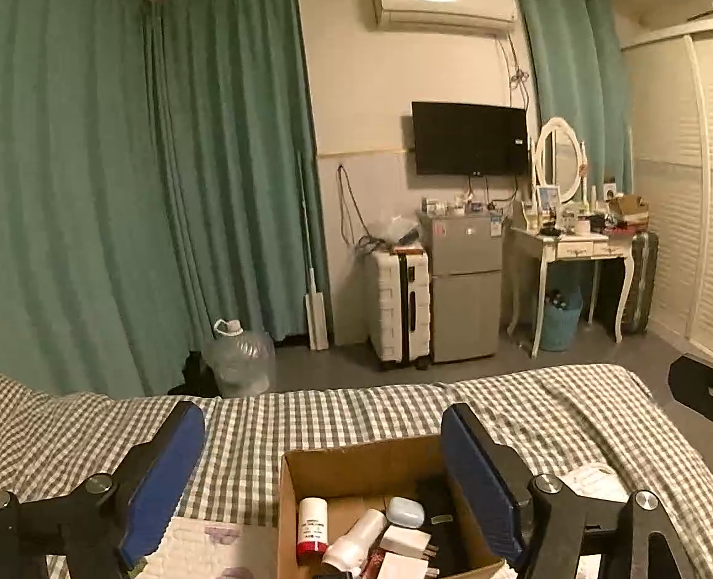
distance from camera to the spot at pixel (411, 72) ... 1970 millimetres
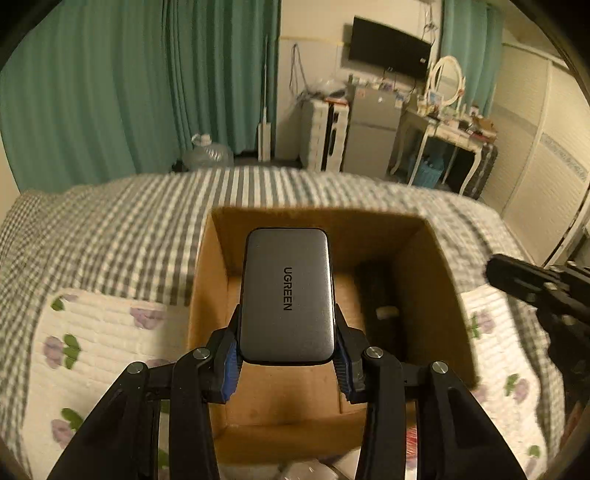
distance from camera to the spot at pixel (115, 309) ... 212 millimetres
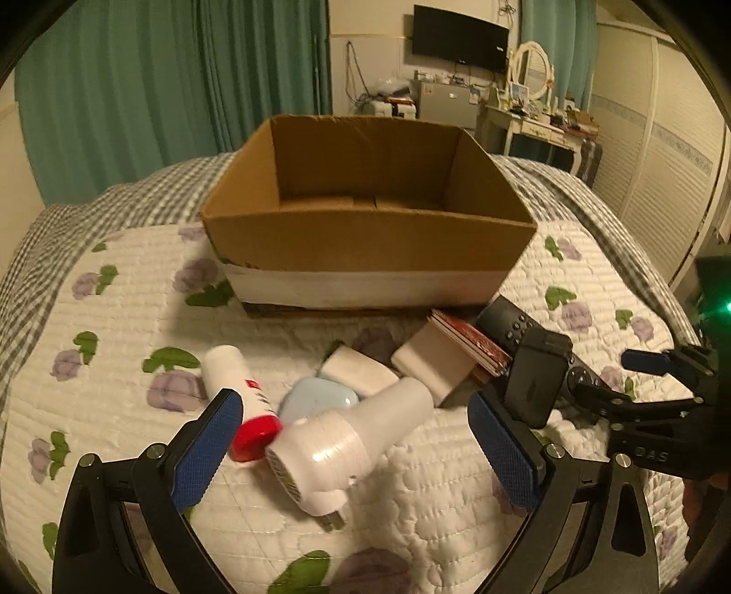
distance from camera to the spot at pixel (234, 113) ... 1598 millimetres
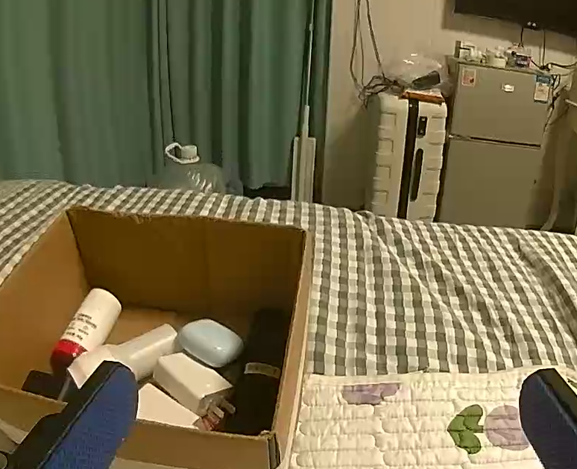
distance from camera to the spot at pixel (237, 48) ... 2144 millimetres
